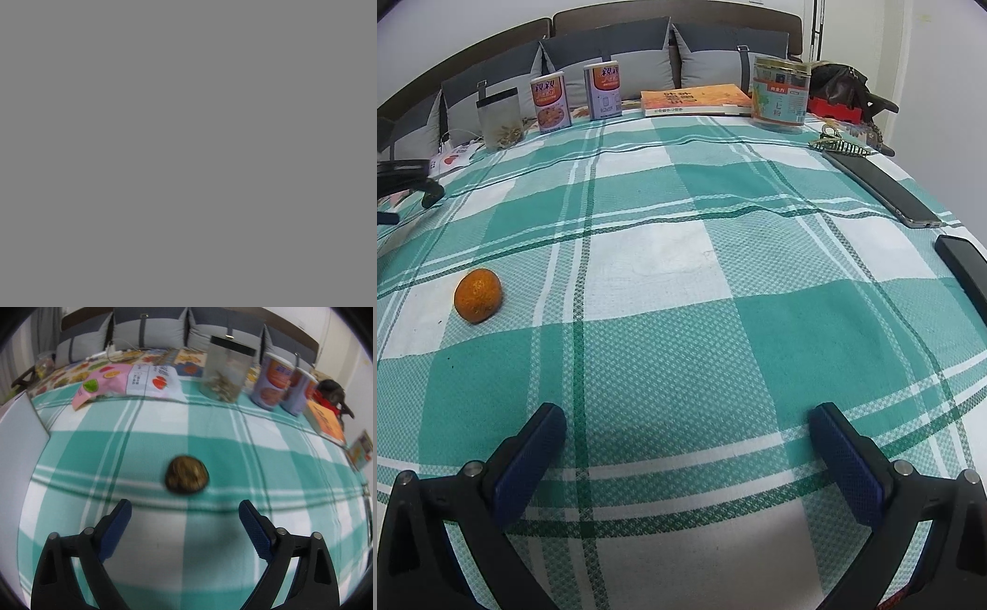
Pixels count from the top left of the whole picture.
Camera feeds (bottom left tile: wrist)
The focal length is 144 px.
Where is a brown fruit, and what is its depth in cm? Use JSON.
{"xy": [186, 477], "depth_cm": 12.5}
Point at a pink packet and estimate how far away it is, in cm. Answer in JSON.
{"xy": [102, 384], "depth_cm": 19.2}
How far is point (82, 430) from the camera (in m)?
0.174
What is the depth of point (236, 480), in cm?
15.2
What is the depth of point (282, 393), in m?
0.221
